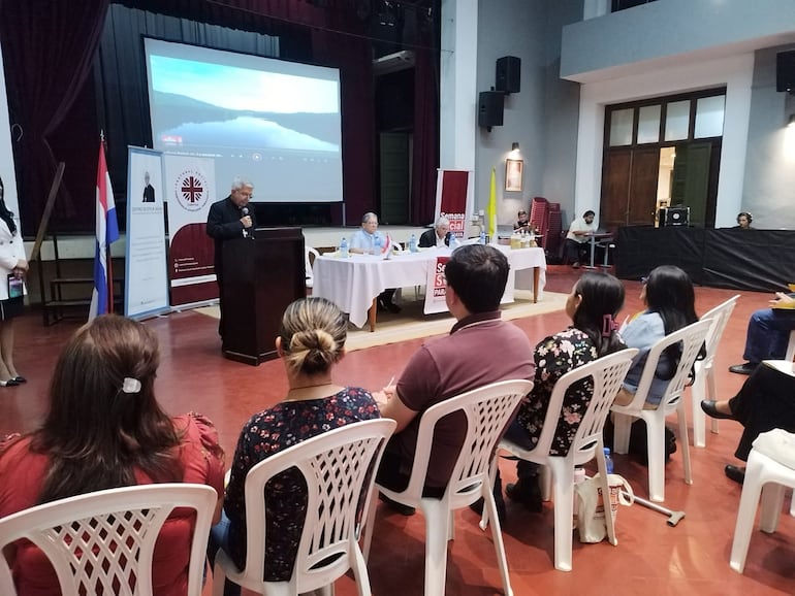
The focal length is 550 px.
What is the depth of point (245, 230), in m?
4.33
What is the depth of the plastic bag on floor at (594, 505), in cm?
193.6
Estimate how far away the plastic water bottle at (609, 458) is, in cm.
217.8
